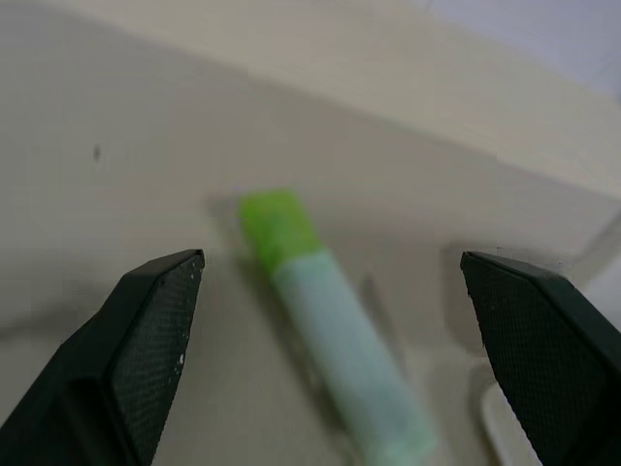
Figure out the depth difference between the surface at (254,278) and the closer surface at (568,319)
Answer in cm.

About 5.5 cm.

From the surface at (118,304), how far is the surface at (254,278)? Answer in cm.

About 5.6 cm.

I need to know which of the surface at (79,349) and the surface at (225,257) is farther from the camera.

The surface at (225,257).

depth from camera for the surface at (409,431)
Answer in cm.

About 10.1 cm.

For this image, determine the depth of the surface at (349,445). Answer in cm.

About 10.1 cm.

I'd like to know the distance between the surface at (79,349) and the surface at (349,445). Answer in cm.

About 7.4 cm.

